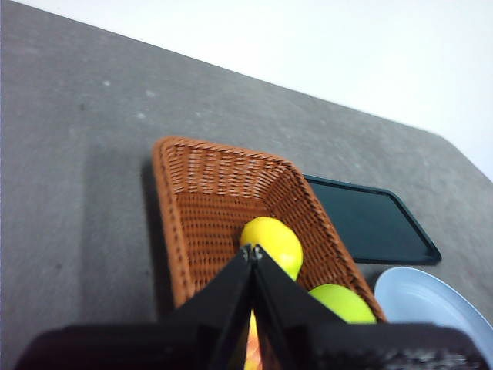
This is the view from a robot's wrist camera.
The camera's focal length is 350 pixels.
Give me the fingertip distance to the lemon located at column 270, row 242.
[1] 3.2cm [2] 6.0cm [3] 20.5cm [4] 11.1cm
3
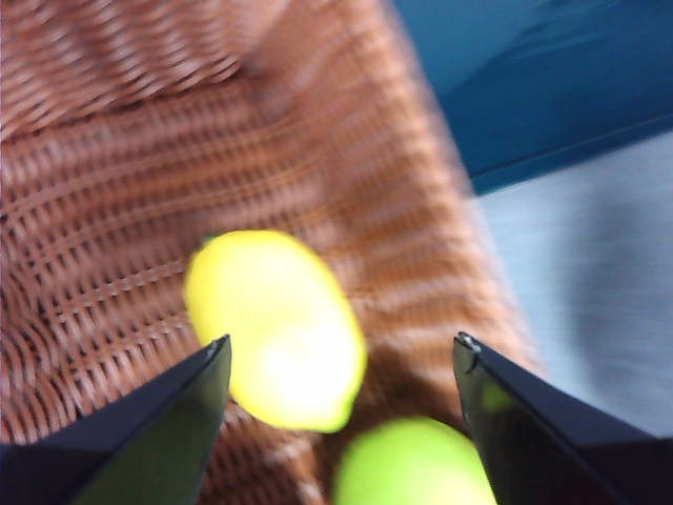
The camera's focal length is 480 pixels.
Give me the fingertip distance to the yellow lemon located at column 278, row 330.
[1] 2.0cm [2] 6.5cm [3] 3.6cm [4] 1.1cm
3
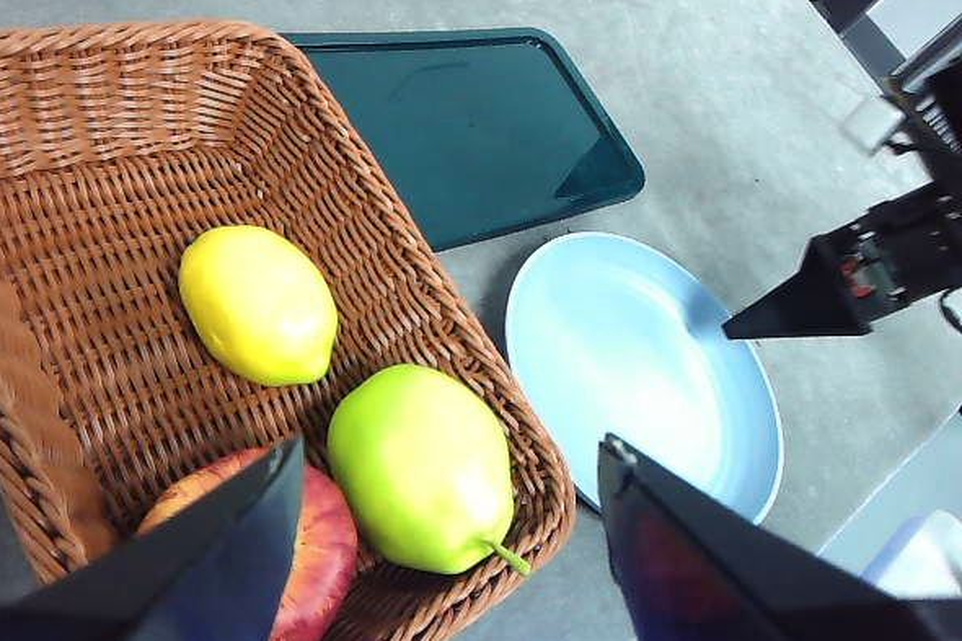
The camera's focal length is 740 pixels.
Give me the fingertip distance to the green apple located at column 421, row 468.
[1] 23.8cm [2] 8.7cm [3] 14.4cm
3
